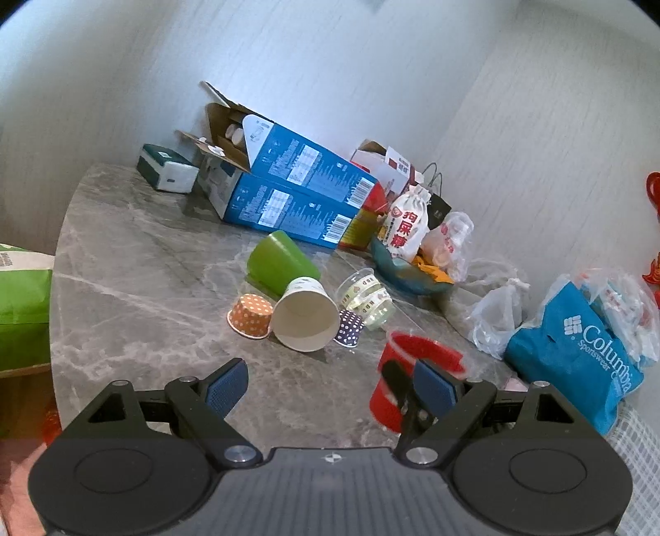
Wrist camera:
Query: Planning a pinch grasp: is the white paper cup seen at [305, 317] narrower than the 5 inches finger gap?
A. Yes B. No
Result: A
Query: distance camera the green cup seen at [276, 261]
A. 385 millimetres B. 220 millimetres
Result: A
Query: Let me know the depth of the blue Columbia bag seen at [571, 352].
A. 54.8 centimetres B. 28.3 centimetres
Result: A
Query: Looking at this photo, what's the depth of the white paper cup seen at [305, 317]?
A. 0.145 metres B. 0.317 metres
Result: B
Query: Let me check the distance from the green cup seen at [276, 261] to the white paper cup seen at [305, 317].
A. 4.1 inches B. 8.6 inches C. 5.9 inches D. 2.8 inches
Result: A
